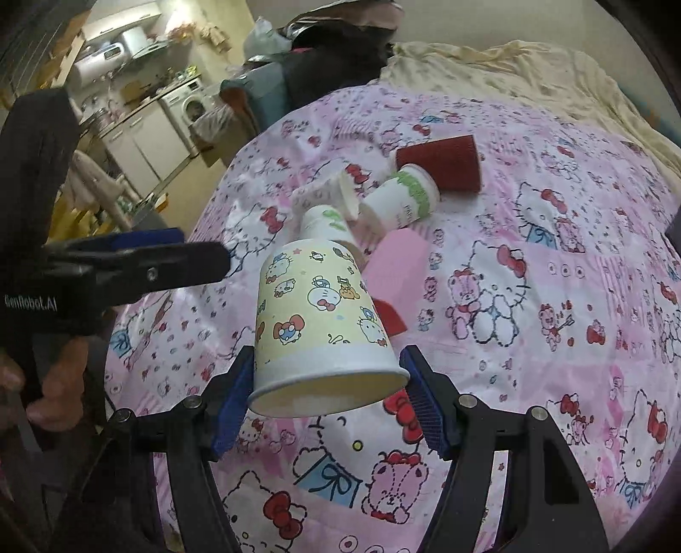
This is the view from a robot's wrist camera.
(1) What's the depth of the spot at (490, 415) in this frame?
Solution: 64 millimetres
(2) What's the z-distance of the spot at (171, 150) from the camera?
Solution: 2022 millimetres
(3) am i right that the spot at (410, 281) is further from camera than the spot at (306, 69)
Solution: no
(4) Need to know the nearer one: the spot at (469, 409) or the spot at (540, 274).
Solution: the spot at (469, 409)
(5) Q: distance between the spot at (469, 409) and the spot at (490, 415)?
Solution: 8 millimetres
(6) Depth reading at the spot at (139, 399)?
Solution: 216 millimetres
